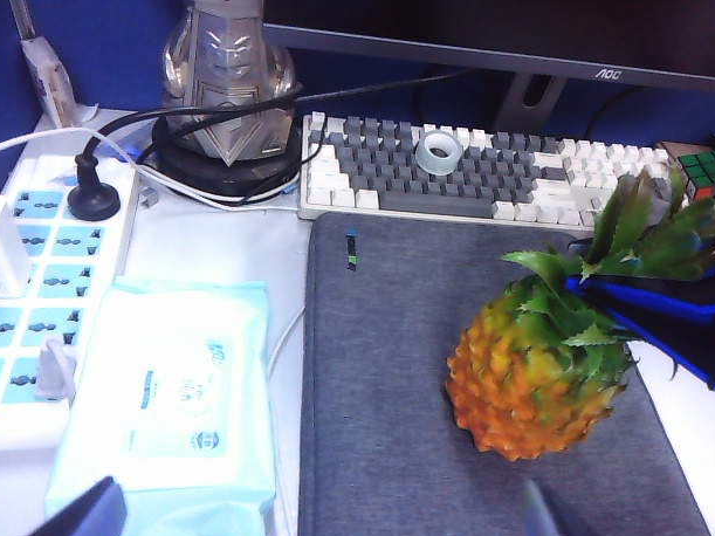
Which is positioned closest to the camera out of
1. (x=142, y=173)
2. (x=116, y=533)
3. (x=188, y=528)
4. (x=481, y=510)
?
(x=116, y=533)

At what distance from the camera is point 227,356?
357 millimetres

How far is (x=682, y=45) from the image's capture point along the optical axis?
46.3 centimetres

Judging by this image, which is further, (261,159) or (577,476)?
(261,159)

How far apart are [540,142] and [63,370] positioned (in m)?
0.516

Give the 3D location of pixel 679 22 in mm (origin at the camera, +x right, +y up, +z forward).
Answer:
(274, 209, 447)

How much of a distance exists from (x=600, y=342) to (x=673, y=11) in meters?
0.328

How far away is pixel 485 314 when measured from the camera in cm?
35.3

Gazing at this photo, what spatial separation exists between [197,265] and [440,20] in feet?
0.937

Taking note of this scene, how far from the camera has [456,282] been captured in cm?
47.2

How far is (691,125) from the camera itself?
69.0 centimetres

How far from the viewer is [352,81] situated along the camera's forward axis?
23.56 inches

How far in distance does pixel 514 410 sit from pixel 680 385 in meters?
0.247

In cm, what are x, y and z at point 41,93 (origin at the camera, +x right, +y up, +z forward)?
(-31.0, 17.2, 53.4)

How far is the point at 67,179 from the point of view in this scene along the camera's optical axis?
467 millimetres

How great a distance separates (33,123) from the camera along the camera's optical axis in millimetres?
554

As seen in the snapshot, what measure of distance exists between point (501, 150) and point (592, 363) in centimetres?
34.8

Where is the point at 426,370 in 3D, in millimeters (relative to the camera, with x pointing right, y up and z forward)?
(53, -78, 404)

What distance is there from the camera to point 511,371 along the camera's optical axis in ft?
1.022

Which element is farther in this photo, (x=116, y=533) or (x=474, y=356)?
(x=474, y=356)

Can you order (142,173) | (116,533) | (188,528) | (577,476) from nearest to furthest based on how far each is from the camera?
(116,533) → (188,528) → (577,476) → (142,173)

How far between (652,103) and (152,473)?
67.7 centimetres

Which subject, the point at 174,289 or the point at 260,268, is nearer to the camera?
the point at 174,289
